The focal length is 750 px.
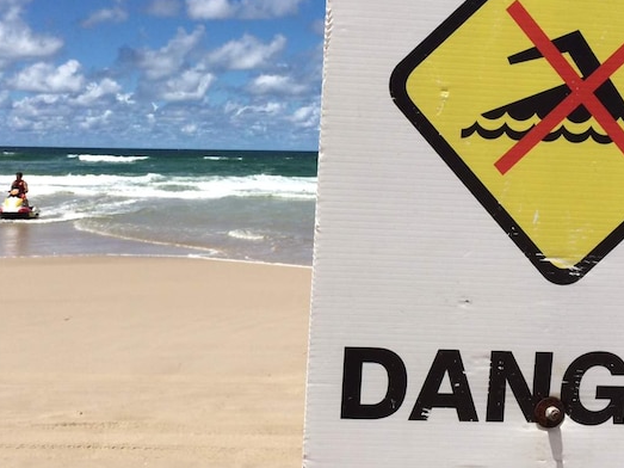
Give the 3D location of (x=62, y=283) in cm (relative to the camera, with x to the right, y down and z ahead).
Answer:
(-306, 61, 910)

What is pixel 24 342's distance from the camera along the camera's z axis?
6169 mm

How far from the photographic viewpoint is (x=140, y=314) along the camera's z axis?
730 centimetres

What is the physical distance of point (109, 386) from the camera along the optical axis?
498 centimetres

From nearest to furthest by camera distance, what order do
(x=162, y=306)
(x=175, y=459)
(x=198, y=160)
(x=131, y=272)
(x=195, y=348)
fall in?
(x=175, y=459) → (x=195, y=348) → (x=162, y=306) → (x=131, y=272) → (x=198, y=160)

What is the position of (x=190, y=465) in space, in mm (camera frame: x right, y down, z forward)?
(-618, 1168, 3805)

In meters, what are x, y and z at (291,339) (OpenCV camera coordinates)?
(-0.17, 0.88, 6.29)

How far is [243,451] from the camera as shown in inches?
156

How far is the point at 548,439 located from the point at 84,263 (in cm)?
1022

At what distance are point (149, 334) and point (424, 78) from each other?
5561 millimetres

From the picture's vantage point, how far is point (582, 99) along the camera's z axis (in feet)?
3.99

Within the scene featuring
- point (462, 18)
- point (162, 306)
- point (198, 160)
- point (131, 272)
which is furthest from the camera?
point (198, 160)

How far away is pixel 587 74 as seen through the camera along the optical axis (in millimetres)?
1209

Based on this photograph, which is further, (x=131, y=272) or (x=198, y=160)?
(x=198, y=160)

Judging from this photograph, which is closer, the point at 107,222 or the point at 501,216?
the point at 501,216

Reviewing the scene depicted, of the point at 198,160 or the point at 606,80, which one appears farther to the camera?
the point at 198,160

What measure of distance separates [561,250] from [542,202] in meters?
0.08

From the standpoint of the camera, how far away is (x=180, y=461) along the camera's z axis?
12.6 feet

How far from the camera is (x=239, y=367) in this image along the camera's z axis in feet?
17.9

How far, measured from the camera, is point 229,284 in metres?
9.19

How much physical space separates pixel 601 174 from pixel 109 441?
346cm

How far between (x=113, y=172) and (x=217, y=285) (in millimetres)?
37258

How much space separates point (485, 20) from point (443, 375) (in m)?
0.58
